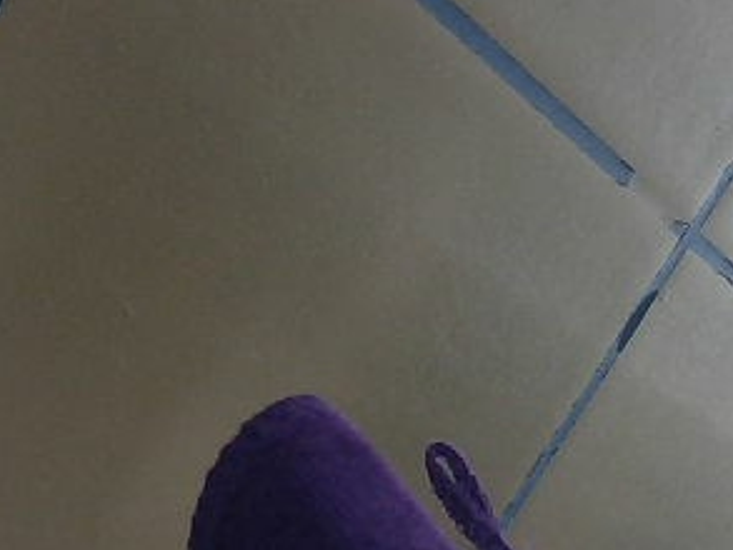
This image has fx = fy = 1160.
Prompt: In three-dimensional space, how far apart are the spot at pixel column 13, row 286 and the spot at pixel column 246, row 278? Reply in plain English.
Response: I'd say 94 millimetres.

Prompt: What's the camera's distance to the spot at pixel column 481, row 103? Reply in plain English.
Response: I'd estimate 501 millimetres.

Prompt: Say the depth of the spot at pixel column 141, row 178. Reply in plain English.
Response: Maybe 419 millimetres.

Prompt: For the log: distance between the spot at pixel column 256, row 48 and the spot at pixel column 141, row 178? Reply in plain English.
Response: It's about 63 millimetres.

Prompt: Determine whether the spot at pixel column 256, row 48 is located at a distance greater than 210 millimetres from the camera. True or false?
Response: True.

Prompt: How far into the scene is the spot at pixel column 524, row 323, counting from the camera? Reply in plain English.
Response: Looks like 582 millimetres.

Prompt: distance camera the spot at pixel column 363, row 108
Reply in plain English.
Response: I'd estimate 464 millimetres.

